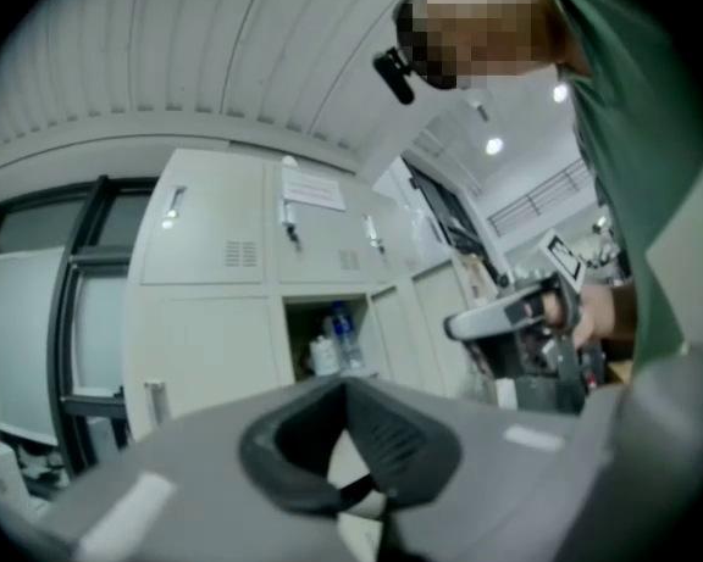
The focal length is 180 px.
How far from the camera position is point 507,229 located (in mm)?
4492

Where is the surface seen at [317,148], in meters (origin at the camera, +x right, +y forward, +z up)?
(-0.259, 1.285, 1.079)

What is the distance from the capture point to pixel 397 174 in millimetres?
2179

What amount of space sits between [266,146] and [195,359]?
1.494m

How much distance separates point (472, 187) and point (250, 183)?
22.098 feet

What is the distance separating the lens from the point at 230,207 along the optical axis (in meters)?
0.382

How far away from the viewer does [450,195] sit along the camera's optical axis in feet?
15.544

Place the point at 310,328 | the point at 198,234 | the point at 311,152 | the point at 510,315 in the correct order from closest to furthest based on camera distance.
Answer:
1. the point at 510,315
2. the point at 198,234
3. the point at 310,328
4. the point at 311,152

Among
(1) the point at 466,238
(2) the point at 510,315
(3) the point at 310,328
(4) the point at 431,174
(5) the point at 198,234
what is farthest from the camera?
(4) the point at 431,174

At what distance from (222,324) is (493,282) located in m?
1.847

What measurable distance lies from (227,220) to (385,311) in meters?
0.456

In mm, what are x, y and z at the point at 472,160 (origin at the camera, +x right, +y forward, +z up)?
(3407, 4112, 3375)

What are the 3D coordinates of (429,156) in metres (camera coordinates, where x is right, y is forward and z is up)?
(1.951, 3.928, 3.104)

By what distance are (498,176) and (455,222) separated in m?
3.273

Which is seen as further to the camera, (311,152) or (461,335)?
(311,152)

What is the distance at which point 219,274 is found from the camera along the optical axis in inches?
12.50

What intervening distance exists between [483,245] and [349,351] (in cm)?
541.6

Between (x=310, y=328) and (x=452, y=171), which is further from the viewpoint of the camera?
(x=452, y=171)

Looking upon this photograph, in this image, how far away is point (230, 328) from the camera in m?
0.294

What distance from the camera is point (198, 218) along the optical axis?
12.92 inches

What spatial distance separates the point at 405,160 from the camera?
148.28 inches

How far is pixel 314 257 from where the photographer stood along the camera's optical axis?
1.505 feet

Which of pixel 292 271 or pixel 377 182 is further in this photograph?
pixel 377 182
